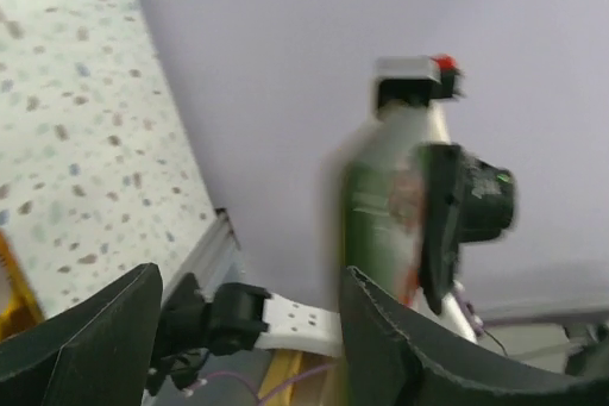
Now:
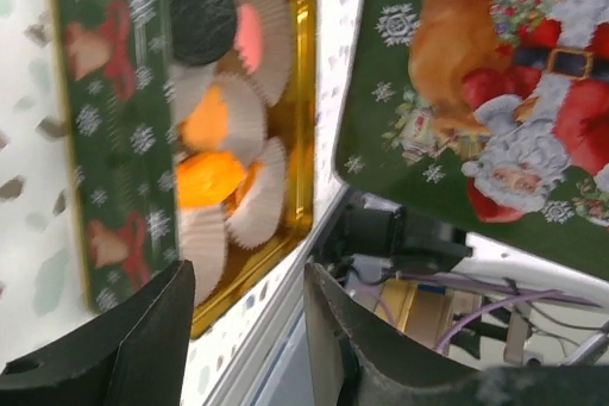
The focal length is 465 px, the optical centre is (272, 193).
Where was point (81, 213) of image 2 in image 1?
out of view
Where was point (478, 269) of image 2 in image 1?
[275, 343]
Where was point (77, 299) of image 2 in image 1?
out of view
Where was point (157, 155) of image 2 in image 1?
out of view
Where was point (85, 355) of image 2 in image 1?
on the gripper
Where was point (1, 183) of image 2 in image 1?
out of view
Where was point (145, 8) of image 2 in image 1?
out of view
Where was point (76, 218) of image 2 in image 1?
out of view
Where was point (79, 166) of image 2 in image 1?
out of view
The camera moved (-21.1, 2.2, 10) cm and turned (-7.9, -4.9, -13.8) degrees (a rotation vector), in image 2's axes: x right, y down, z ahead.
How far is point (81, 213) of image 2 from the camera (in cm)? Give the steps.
In image 1: out of view, so can't triangulate
Depth by eye ≈ 20.3 cm
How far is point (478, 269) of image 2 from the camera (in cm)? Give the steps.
In image 1: (275, 343)
Lens distortion: small
Without the rotation = (275, 343) rotated by (7.9, 4.9, 13.8) degrees = (287, 277)
Parallax in x = 287 - 478 = -191 px
Pixels from centre = 287 - 272 = 15 px
Depth = (focal length · move right - pixels from centre · move ahead) / parallax = (465 · (-21.1) - 15 · 10) / (-191) = (-9811.5 - 150) / (-191) = -9961.5 / (-191) = 52.2 cm
